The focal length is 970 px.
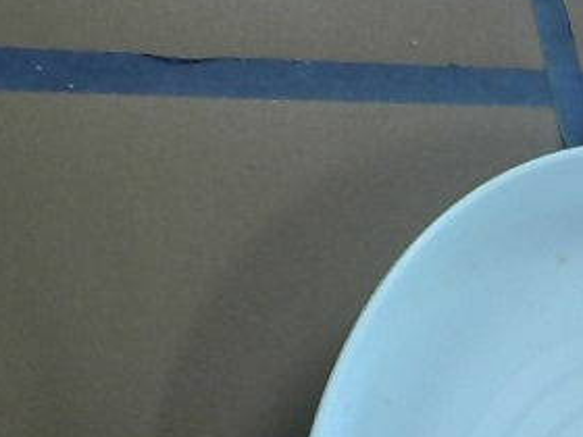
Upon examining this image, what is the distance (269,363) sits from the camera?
7.64 inches

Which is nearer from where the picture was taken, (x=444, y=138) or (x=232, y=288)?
(x=232, y=288)

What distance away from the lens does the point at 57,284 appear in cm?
18.4

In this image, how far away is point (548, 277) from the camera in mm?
210

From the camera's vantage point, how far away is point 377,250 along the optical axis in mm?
209

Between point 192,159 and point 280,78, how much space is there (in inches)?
1.13

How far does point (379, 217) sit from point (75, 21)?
0.253 feet

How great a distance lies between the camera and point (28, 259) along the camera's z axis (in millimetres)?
183

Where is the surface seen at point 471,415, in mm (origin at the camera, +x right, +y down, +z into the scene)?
(35, 38, 199)

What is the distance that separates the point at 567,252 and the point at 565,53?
0.056 m

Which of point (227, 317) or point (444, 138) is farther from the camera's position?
point (444, 138)

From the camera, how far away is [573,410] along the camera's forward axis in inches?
8.24

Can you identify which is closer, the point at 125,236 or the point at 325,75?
the point at 125,236

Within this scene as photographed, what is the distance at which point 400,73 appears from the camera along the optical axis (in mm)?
223

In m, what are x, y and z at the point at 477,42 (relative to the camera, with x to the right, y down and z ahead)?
(0.045, -0.042, 0.233)

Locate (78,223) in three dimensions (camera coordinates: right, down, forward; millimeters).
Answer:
(-42, 1, 188)

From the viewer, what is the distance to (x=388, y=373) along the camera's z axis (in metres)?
0.189

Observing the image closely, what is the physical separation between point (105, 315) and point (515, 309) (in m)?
0.084

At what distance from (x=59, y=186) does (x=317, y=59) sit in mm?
65

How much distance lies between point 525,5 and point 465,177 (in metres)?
0.052

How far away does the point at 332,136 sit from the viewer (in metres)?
0.212
